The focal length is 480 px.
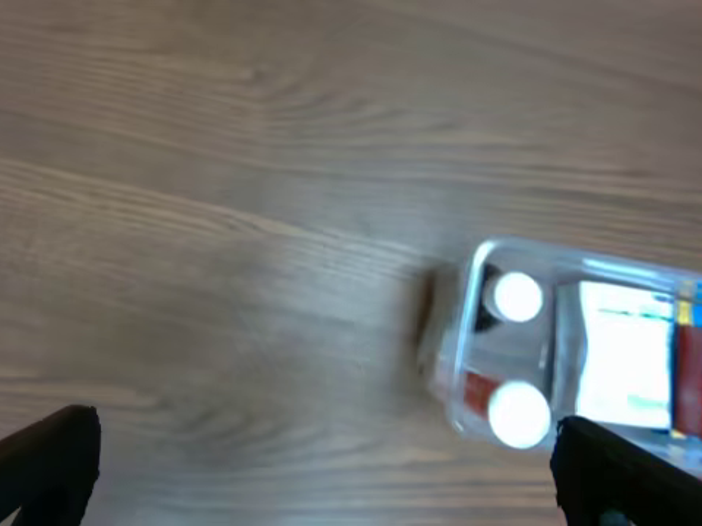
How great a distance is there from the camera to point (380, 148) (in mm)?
415

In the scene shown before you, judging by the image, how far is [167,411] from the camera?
14.51 inches

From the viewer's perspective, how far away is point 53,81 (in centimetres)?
37.4

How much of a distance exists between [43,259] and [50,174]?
69mm

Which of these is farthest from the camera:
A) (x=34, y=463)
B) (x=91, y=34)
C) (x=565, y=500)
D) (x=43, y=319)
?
(x=91, y=34)

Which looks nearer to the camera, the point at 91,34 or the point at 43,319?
the point at 43,319

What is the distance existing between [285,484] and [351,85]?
0.340m

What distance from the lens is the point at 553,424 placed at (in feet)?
1.358

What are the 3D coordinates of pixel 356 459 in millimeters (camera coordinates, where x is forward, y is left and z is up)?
(391, -4, -162)

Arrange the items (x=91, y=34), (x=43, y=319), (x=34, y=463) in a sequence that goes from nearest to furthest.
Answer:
(x=34, y=463) → (x=43, y=319) → (x=91, y=34)

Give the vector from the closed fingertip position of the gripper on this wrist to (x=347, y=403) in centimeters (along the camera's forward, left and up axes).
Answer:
(29.8, -0.3, -8.3)

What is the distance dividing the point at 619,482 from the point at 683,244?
0.467 metres

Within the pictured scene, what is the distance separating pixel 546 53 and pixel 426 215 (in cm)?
19.5

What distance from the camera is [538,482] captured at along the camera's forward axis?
415 mm

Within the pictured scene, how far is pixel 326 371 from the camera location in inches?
15.44

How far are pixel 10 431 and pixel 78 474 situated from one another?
34.9cm

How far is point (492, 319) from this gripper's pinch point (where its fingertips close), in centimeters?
25.2

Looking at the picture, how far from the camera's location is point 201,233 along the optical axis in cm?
38.4

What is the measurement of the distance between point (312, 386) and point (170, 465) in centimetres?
12.7

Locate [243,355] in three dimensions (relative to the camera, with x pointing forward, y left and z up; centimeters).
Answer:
(38.2, 8.8, -7.5)

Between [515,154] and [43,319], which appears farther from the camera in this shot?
[515,154]

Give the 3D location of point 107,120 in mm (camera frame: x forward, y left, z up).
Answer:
(378, 200, 117)

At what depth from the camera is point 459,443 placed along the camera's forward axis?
0.406 m

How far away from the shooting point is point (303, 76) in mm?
408

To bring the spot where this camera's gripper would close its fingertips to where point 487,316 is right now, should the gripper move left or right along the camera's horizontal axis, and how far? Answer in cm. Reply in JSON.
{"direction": "right", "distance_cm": 9.7}

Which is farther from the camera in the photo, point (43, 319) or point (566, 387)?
point (566, 387)

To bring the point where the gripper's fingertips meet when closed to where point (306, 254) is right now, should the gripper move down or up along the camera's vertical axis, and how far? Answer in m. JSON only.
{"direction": "up", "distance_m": 0.041}
